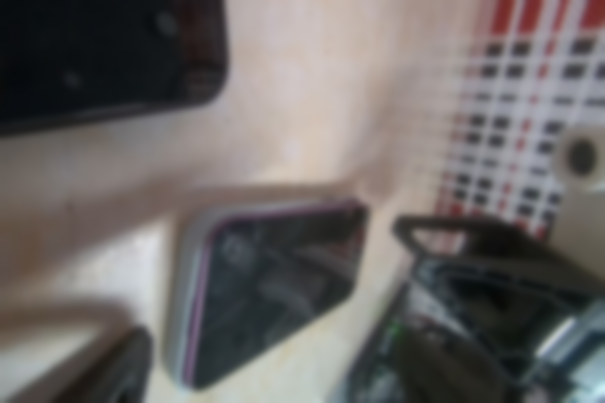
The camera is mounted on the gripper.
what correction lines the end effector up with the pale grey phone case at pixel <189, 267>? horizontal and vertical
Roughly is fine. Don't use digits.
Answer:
Left three centimetres, up two centimetres
